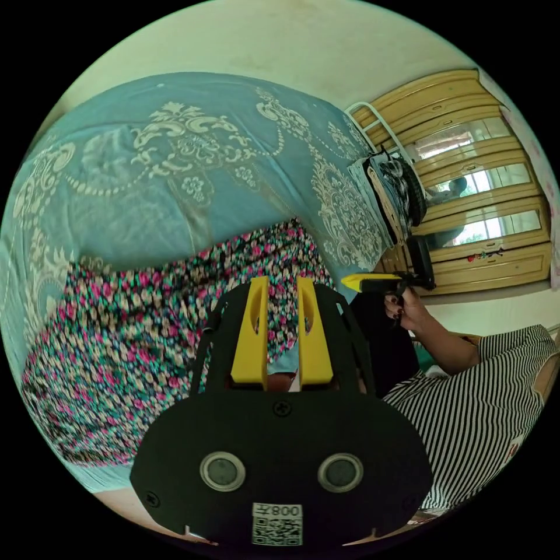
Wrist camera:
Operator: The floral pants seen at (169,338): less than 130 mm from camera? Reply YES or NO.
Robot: NO.
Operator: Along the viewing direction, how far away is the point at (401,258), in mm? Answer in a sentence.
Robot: The camera depth at the point at (401,258) is 1434 mm.
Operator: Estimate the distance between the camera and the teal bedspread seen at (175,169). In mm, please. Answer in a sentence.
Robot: The range from the camera to the teal bedspread seen at (175,169) is 234 mm.
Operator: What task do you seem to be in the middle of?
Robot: Folding or arranging clothing
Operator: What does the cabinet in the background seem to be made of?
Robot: It seems to be made of light-coloured wood, with mirrored panels.
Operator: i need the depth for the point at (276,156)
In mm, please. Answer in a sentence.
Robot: The distance from the camera to the point at (276,156) is 376 mm.
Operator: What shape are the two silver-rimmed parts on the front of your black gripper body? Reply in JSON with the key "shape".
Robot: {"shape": "circle"}
